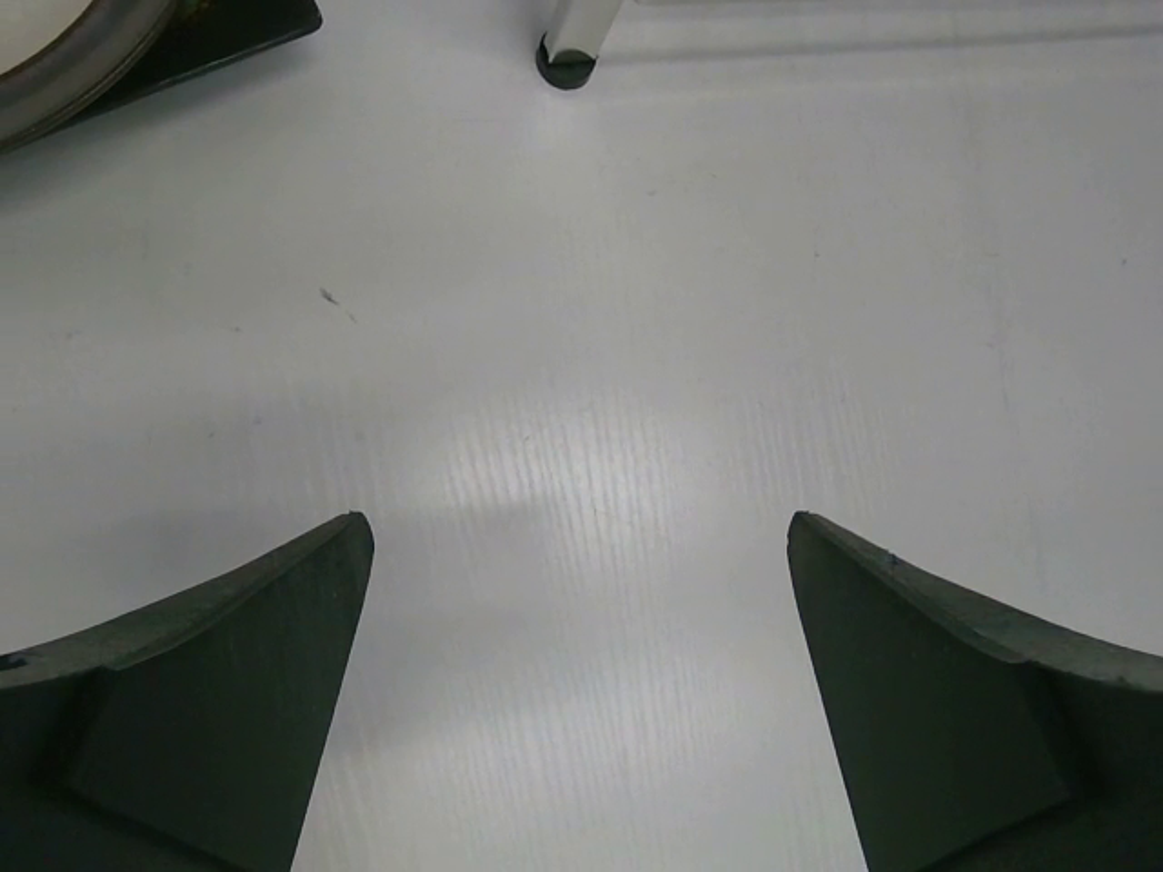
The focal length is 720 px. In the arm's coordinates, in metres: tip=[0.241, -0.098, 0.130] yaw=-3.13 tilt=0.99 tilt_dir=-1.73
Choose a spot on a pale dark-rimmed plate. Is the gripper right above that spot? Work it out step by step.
Pale dark-rimmed plate: at (86, 59)
Going straight down, the gripper lands at: (501, 520)
Error right in the picture ≈ -0.128 m
Error up in the picture ≈ 0.134 m
Picture right, in the arm's axes = (cos(yaw), sin(yaw)) = (cos(-3.13), sin(-3.13)) = (-1.000, -0.012)
Picture up, in the arm's axes = (-sin(yaw), cos(yaw)) = (0.012, -1.000)
Move = error right × picture right + error up × picture up = -0.128 × (-1.000, -0.012) + 0.134 × (0.012, -1.000) = (0.130, -0.132) m
Goal = tip + move = (0.241, -0.098) + (0.130, -0.132) = (0.371, -0.230) m
Length of the move = √(0.130² + (-0.132)²) = 0.185 m
Lined up (within 0.02 m)? 0.185 ≥ 0.02, so no
